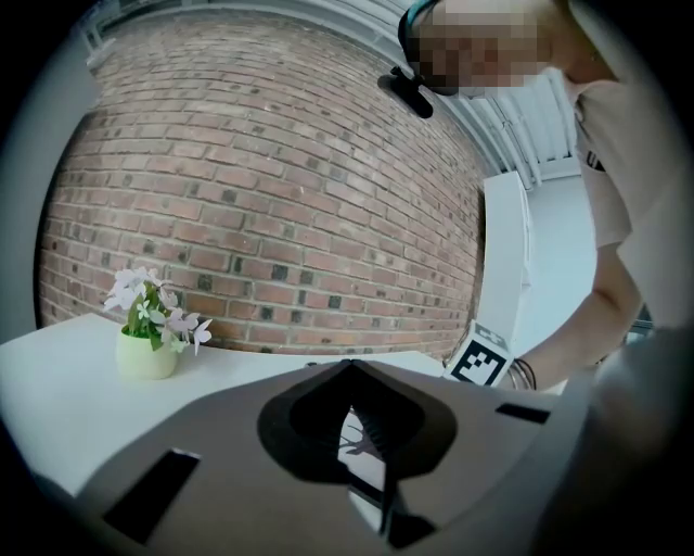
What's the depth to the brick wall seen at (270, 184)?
It's roughly 39.3 cm from the lens.

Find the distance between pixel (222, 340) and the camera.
The camera is 36.3 cm from pixel (222, 340).

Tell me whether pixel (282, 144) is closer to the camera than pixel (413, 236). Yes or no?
Yes

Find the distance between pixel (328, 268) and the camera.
Looks like 48.6 cm.

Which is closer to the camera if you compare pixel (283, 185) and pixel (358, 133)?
Pretty sure it's pixel (283, 185).

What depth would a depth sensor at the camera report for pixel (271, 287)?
It's roughly 41.8 cm from the lens.

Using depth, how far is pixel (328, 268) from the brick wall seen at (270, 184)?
Somewhere around 29.5 cm.

